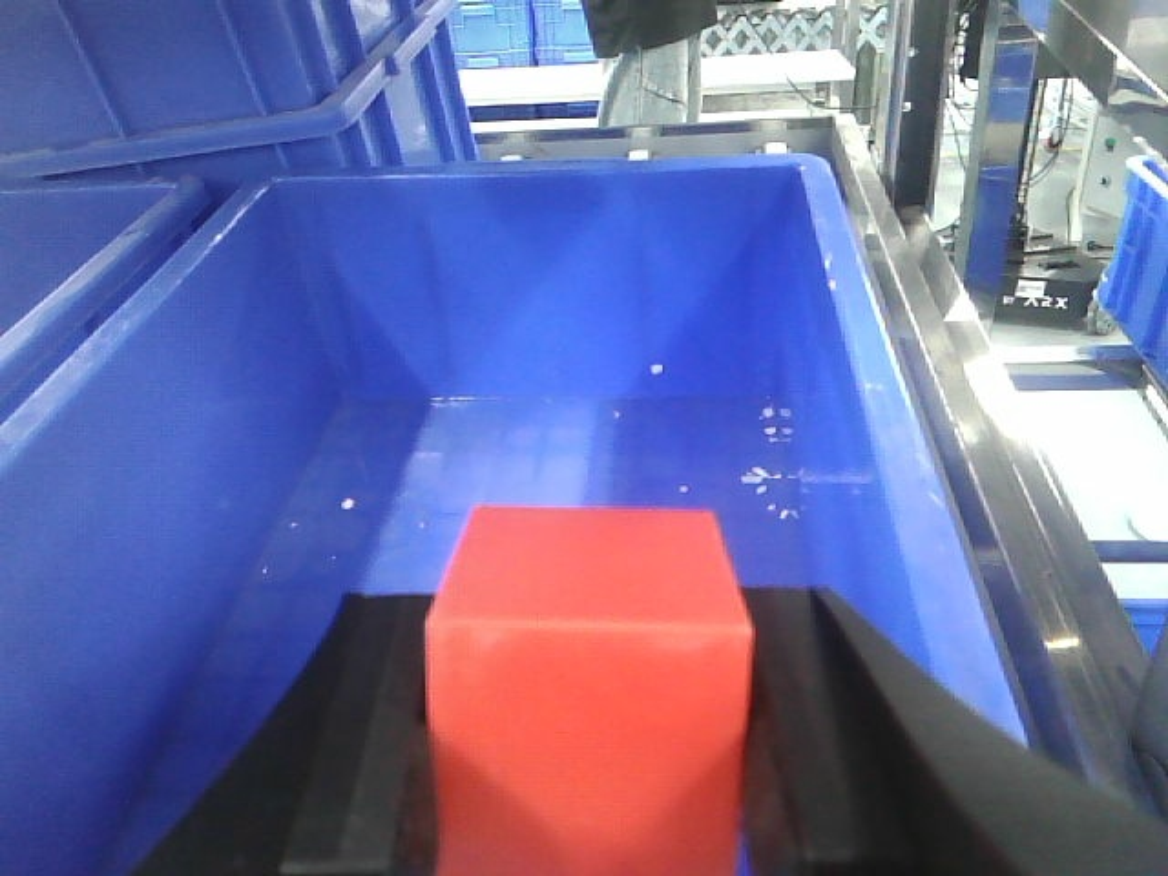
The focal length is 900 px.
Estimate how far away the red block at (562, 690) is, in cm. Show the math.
True span: about 3.4 cm
Edges: (426, 690), (750, 690)
Span in pixels = 750 - 426 = 324 px
Distance = focal length * true span / span in pixels = 900 * 3.4 / 324 = 9.4 cm
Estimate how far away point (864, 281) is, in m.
0.405
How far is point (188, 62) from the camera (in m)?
0.548
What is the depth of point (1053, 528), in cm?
50.1
